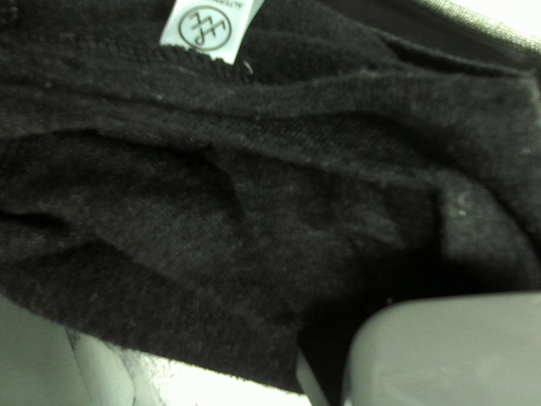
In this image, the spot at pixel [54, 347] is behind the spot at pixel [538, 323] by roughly 216 millimeters.
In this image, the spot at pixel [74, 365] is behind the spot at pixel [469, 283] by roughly 184 millimeters.
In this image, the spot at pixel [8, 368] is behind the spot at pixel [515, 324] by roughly 213 millimeters.
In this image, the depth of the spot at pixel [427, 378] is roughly 66 millimeters.
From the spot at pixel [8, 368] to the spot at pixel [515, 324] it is 320 millimeters.
